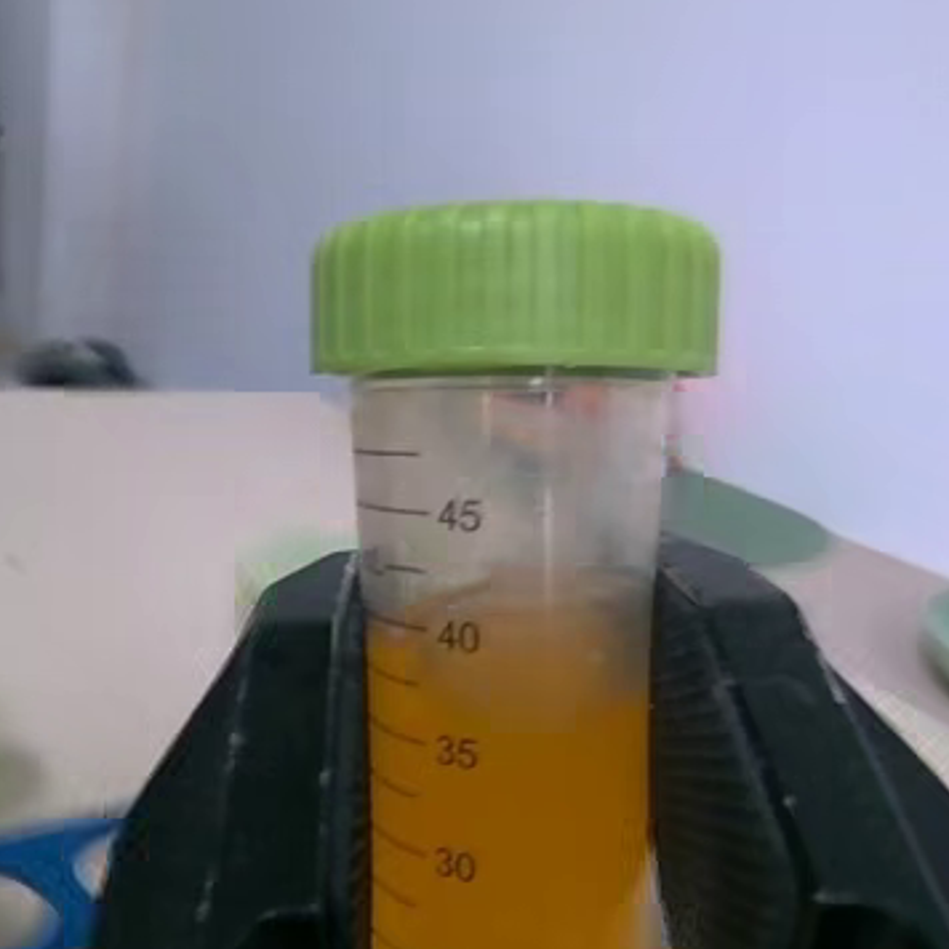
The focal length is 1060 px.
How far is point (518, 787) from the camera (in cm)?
8.3
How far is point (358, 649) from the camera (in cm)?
8.4
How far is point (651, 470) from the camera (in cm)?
8.3
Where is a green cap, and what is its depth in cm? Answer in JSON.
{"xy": [539, 281], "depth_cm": 7.3}
